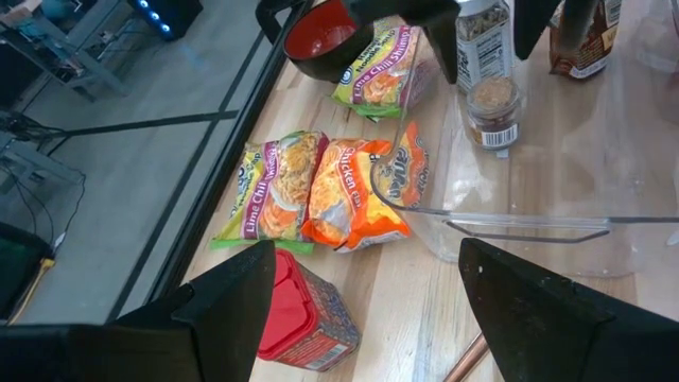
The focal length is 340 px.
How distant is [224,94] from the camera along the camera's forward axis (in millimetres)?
2376

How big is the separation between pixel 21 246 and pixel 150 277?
1093 mm

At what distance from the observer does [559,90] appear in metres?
0.311

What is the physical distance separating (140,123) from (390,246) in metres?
2.977

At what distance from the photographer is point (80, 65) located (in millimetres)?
3061

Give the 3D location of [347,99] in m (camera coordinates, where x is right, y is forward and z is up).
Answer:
(0.007, 0.386, 0.107)

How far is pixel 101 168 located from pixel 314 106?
9.159 ft

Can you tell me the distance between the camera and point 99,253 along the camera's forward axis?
2029mm

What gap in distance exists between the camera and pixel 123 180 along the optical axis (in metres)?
2.347

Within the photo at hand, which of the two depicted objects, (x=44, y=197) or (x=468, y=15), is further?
(x=44, y=197)

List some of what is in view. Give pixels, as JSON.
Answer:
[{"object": "clear plastic bin", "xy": [552, 228]}]

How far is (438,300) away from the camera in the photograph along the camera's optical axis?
0.263 meters

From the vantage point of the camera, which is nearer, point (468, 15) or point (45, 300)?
point (468, 15)

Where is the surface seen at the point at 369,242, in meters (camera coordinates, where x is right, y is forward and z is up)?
(0.023, 0.288, -0.040)

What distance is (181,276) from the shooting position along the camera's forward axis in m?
0.385

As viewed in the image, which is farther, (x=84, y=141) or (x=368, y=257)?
(x=84, y=141)

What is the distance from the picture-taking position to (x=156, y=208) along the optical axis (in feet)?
6.629

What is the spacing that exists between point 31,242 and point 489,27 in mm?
2879
